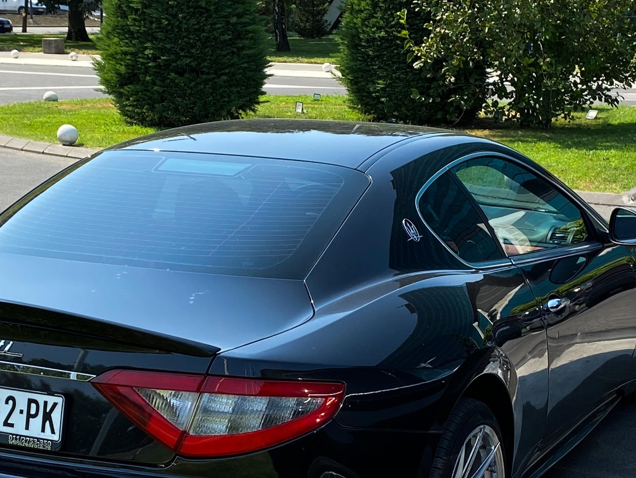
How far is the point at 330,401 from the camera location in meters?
3.18

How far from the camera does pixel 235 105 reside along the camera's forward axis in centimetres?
1873

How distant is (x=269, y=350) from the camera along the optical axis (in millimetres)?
3195

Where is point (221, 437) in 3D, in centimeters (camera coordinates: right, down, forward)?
(-24, 50, 307)

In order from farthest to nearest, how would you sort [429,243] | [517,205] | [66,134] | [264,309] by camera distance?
1. [66,134]
2. [517,205]
3. [429,243]
4. [264,309]

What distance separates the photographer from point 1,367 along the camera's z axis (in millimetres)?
3236

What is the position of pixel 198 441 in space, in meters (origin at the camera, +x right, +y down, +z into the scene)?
(-0.30, 0.51, 3.07)

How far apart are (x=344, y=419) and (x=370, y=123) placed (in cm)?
199

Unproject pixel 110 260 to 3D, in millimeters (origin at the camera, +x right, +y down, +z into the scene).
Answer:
(-630, 66, 3723)

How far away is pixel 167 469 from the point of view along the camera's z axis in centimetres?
308

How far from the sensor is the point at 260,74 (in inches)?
748

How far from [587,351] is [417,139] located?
1.13 meters

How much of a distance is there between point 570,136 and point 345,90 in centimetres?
829

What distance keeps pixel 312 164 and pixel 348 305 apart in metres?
0.85

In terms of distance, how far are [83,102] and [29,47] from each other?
24.8 meters

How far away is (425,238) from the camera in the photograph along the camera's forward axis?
4.13 metres

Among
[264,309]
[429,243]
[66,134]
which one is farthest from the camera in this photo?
[66,134]

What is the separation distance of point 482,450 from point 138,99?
1527cm

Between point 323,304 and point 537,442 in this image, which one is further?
point 537,442

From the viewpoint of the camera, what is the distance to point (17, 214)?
14.0 ft

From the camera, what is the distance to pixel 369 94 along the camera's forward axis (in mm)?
19461

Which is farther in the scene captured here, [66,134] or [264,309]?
[66,134]
